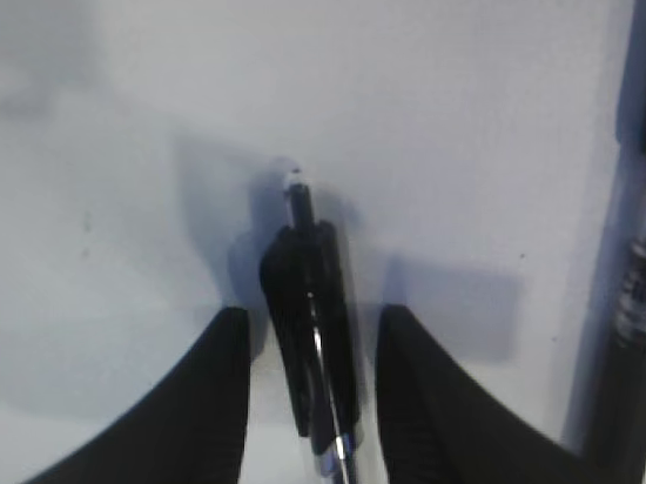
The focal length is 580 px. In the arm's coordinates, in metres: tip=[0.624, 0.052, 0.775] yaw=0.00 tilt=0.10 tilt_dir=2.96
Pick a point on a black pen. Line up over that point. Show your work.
Black pen: at (643, 350)
Where the gripper would land: (313, 348)
Error right in the picture ≈ 0.061 m
Error up in the picture ≈ 0.008 m
Picture right, in the arm's axes = (cos(yaw), sin(yaw)) = (cos(0.00), sin(0.00)) = (1.000, 0.000)
Picture up, in the arm's axes = (-sin(yaw), cos(yaw)) = (0.000, 1.000)
Move = error right · picture right + error up · picture up = 0.061 · (1.000, 0.000) + 0.008 · (0.000, 1.000) = (0.061, 0.008) m
Goal = tip + move = (0.624, 0.052) + (0.061, 0.008) = (0.685, 0.060) m
Length of the move = √(0.061² + 0.008²) = 0.062 m
Already lined up (within 0.02 m)? 0.062 ≥ 0.02, so no
